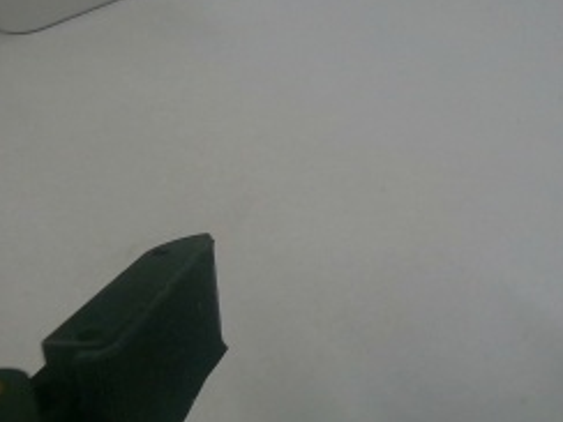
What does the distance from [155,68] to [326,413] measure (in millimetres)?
226

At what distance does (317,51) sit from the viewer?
29.4 cm

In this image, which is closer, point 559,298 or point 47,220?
point 559,298

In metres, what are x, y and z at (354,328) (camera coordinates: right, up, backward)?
(0.023, -0.037, -0.157)

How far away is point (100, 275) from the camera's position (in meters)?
0.187

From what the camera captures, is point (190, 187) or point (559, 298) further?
point (190, 187)

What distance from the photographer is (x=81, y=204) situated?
0.714ft

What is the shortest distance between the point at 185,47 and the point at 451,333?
0.783ft

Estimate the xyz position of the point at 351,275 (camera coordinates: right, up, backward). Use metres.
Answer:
(0.025, -0.022, -0.172)

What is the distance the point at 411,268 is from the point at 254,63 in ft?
0.553

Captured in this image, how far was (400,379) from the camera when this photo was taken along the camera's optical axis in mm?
142

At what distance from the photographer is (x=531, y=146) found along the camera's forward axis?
21.1 centimetres

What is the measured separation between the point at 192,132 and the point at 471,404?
17.4 centimetres

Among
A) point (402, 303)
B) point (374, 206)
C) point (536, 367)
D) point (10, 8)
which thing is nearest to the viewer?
point (536, 367)

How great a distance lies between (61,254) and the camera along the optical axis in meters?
0.197

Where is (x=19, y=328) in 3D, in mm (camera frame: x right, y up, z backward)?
(-83, -38, -175)

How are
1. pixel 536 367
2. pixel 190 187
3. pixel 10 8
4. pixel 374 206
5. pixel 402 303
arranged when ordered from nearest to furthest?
pixel 536 367
pixel 402 303
pixel 374 206
pixel 190 187
pixel 10 8

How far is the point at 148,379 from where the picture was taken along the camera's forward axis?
70mm

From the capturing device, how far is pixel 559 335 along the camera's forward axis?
14.4cm

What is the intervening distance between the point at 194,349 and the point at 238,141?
0.531 ft

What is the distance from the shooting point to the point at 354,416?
13.6cm

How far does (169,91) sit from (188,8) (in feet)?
0.353

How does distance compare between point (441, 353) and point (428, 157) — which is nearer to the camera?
point (441, 353)
